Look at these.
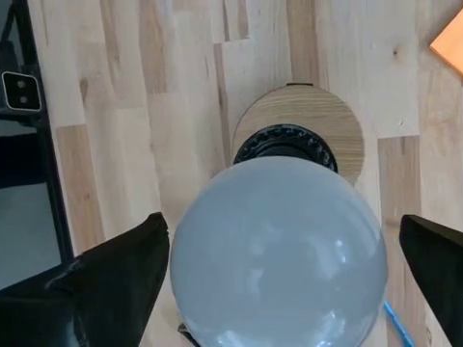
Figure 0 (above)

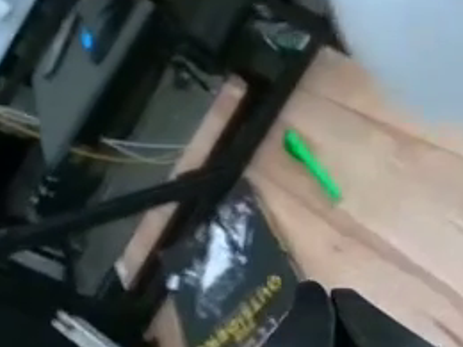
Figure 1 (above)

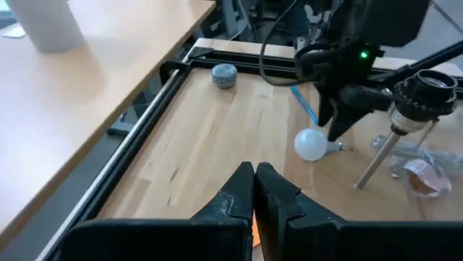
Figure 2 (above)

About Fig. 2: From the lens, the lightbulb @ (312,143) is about 413 mm away.
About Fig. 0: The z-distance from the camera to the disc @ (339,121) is 309 mm.
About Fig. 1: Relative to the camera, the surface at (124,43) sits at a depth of 948 mm.
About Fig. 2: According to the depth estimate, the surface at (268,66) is 628 mm from the camera.
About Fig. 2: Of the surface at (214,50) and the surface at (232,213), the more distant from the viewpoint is the surface at (214,50).
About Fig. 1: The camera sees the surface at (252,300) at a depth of 534 mm.
